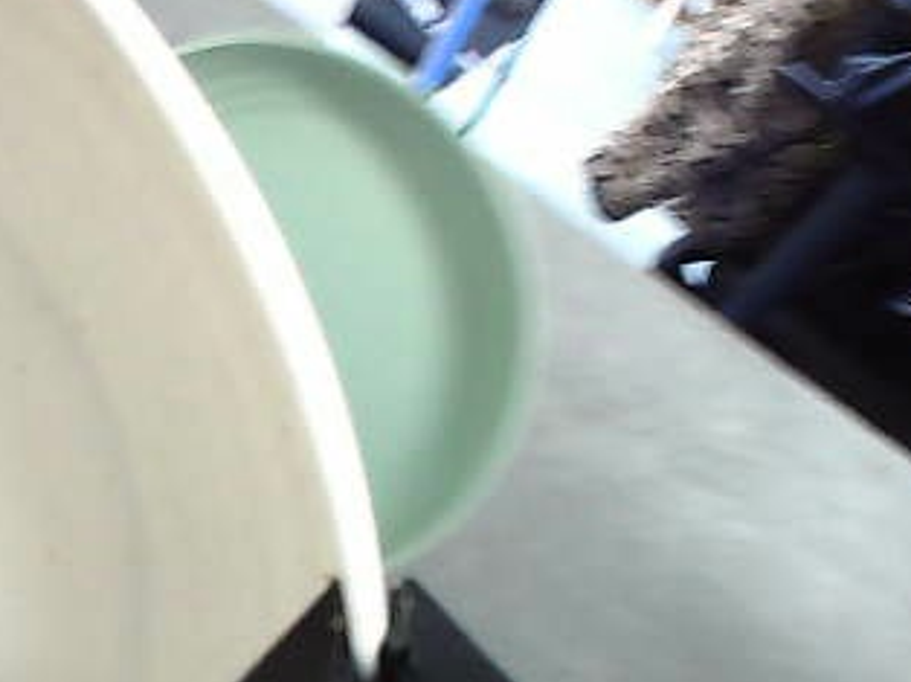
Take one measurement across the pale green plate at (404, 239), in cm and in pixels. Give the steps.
Actual size ~ 16.0 cm
Edges: (315, 45), (491, 478)
Size in pixels = sqrt((491 - 315)**2 + (478 - 45)**2) = 467 px
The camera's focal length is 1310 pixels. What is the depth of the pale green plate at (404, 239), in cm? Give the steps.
Distance = focal length * actual size / size in pixels = 1310 * 16.0 / 467 = 44.9 cm
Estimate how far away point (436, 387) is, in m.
0.470
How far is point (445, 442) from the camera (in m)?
0.467
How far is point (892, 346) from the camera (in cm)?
147.9
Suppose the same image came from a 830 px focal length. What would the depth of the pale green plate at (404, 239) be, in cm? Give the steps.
Distance = focal length * actual size / size in pixels = 830 * 16.0 / 467 = 28.4 cm
